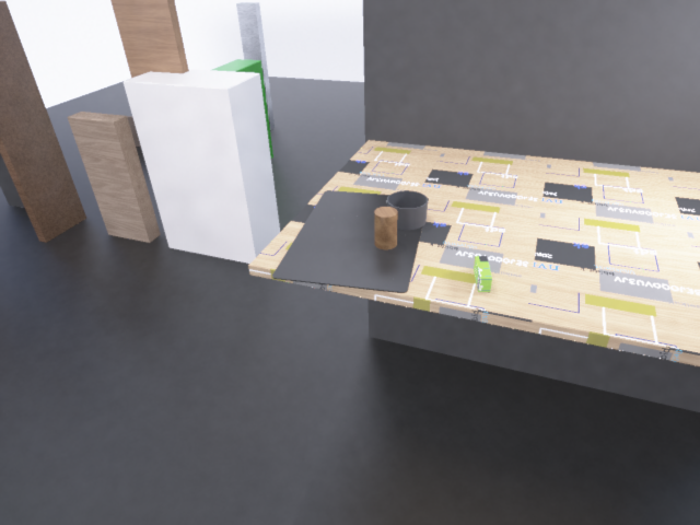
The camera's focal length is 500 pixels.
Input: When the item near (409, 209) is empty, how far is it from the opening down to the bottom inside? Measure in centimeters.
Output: 4.6
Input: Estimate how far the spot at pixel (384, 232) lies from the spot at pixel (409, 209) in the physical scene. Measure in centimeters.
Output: 9.7
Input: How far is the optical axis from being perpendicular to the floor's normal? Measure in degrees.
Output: 34
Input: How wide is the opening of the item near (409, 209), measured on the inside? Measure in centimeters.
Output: 8.7
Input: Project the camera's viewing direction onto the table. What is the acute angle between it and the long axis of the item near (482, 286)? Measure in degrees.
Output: 7
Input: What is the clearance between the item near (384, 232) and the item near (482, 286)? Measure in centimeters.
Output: 17.0
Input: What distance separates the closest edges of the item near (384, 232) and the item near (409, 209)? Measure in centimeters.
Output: 4.4
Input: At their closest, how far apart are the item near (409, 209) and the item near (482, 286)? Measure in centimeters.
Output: 18.3
